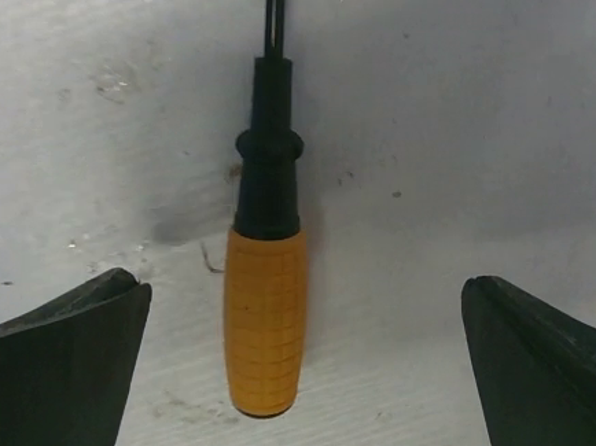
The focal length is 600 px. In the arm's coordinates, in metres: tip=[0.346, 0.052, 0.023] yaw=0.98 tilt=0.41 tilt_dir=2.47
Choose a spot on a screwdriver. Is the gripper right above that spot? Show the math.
Screwdriver: pixel (265, 316)
Spot straight below the gripper: (300, 278)
Gap right in the picture ≈ -0.009 m
Gap up in the picture ≈ -0.008 m
Picture right, in the arm's axes = (cos(yaw), sin(yaw)) = (cos(0.98), sin(0.98)) = (0.557, 0.830)
Picture up, in the arm's axes = (-sin(yaw), cos(yaw)) = (-0.830, 0.557)
Move = gap right × picture right + gap up × picture up = -0.009 × (0.557, 0.830) + (-0.008) × (-0.830, 0.557) = (0.002, -0.012) m
New position = tip + move = (0.346, 0.052) + (0.002, -0.012) = (0.348, 0.040) m
Distance to move = √(0.002² + (-0.012)²) = 0.012 m
Lined up (within 0.02 m)? 0.012 < 0.02, so yes
